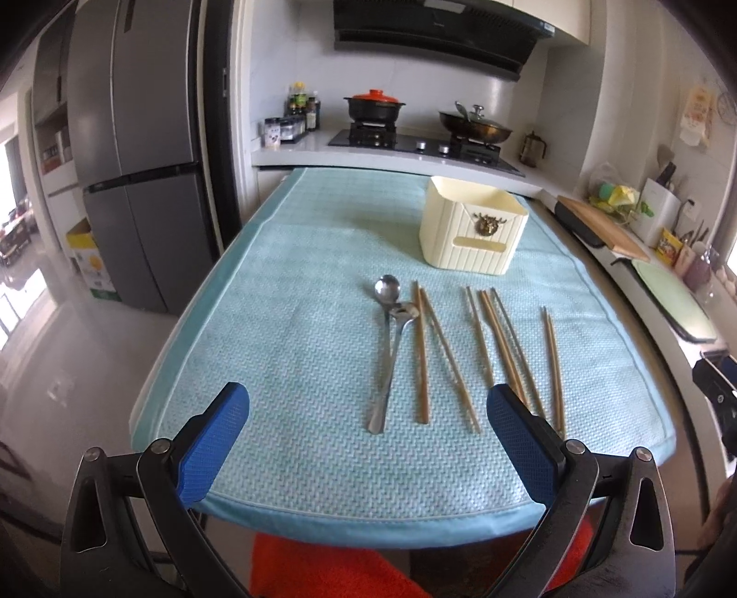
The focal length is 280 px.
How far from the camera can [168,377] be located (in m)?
0.270

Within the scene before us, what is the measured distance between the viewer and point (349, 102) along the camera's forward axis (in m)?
0.913

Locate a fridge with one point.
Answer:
[134, 161]

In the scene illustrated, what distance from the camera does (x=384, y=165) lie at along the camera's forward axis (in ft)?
2.723

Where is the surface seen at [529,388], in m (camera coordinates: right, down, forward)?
(0.202, 0.105, 0.301)

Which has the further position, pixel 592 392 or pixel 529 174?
pixel 529 174

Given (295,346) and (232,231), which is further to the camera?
(232,231)

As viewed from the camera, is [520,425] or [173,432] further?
[173,432]

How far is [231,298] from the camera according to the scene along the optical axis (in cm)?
38.0

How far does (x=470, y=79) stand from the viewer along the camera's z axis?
1003 mm

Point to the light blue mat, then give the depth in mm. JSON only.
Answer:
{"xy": [286, 350], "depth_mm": 323}

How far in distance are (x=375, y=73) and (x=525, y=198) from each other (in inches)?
35.73

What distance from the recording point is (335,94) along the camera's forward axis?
1.106 meters

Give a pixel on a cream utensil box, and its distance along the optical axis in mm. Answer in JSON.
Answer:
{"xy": [475, 228], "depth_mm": 412}

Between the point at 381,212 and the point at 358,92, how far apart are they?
95.2 centimetres

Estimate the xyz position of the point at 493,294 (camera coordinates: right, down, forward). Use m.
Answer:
(0.206, -0.017, 0.431)

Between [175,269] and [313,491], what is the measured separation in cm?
122.1

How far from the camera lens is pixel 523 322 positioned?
392 mm

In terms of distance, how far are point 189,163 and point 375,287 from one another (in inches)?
33.36

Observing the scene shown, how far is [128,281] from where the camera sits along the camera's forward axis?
114.0 centimetres
